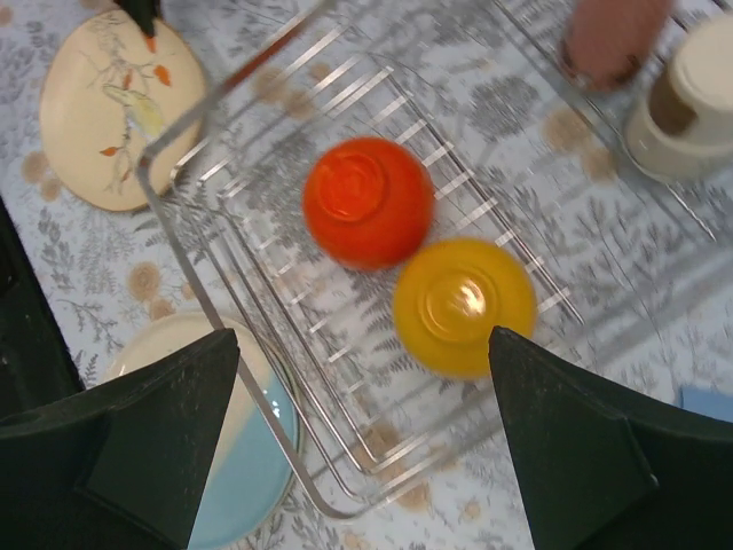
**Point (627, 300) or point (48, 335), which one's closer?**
Point (627, 300).

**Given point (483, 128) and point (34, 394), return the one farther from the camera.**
Point (34, 394).

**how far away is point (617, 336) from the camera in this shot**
34.7 centimeters.

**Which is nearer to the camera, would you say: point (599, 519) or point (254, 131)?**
Point (599, 519).

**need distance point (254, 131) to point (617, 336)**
37.8 centimeters.

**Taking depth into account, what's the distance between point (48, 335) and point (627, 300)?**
56.8 centimeters.

